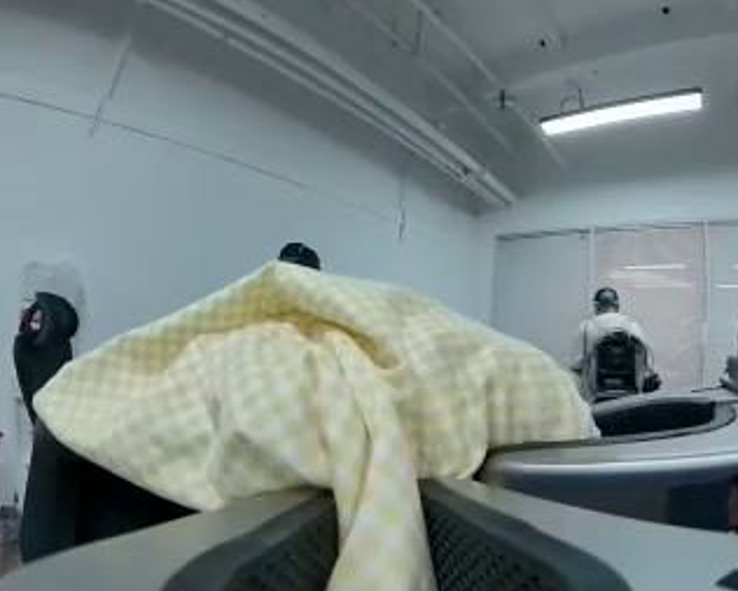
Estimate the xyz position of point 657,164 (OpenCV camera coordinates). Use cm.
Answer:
(268.7, -125.3, 265.6)

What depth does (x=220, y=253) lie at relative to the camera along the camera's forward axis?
199.1cm

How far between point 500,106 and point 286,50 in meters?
1.490

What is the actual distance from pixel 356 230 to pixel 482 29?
6.653ft

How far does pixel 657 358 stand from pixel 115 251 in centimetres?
399.0

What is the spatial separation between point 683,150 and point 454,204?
2349mm

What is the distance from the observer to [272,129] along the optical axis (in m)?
2.236

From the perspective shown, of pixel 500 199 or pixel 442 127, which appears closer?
pixel 442 127

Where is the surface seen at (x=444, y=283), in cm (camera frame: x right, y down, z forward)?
(77.8, -12.3, 356.5)

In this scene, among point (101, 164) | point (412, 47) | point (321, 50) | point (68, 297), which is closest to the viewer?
point (68, 297)

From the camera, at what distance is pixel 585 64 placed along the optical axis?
91.44 inches

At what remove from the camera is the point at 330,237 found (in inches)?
100.70

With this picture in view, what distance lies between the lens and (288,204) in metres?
2.322

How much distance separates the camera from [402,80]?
285.5 cm

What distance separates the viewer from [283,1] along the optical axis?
2049mm

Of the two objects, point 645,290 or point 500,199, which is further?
point 500,199

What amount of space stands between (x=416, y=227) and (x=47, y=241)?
278.5 centimetres

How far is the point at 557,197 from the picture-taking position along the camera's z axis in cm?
338.9

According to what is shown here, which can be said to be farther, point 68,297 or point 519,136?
point 519,136

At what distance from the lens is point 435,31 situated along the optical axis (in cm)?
256.0

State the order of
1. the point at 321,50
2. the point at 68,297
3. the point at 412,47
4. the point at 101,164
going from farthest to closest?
the point at 412,47
the point at 321,50
the point at 101,164
the point at 68,297

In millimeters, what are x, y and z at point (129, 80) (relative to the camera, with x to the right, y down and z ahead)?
(-1327, -1205, 1584)

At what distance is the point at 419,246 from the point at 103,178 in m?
2.542
